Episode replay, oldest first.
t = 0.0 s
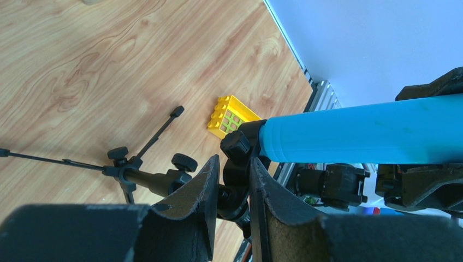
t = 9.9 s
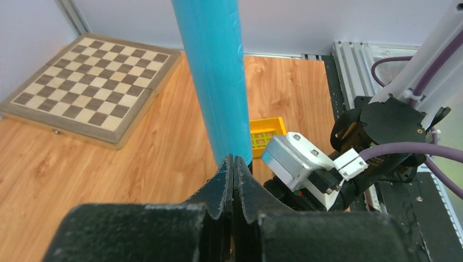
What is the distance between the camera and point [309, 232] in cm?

3.3 centimetres

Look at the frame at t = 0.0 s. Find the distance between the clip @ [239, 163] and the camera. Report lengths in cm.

14.7 centimetres

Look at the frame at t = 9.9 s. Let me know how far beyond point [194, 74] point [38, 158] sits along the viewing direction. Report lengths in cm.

30.2 centimetres

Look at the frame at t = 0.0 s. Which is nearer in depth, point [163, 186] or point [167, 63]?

point [163, 186]

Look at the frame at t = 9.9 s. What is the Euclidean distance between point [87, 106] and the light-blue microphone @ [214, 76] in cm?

45.6 centimetres

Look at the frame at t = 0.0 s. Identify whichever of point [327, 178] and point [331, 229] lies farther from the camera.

point [327, 178]

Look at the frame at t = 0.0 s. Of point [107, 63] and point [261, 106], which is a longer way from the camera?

point [261, 106]

